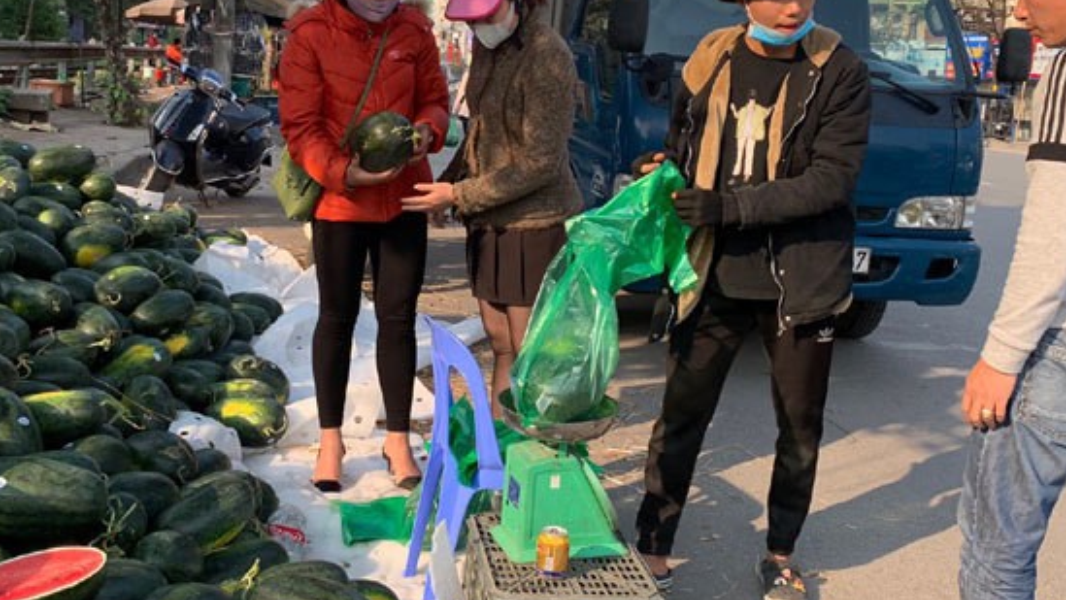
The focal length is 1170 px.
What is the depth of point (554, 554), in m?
3.188
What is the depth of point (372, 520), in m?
4.266
